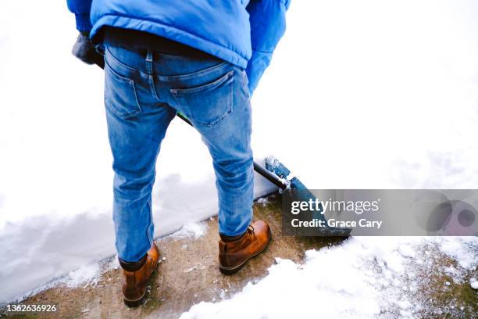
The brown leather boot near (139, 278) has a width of 10.5 cm.
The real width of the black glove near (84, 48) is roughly 9.4 cm.
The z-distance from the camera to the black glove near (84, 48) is 99.5 cm.
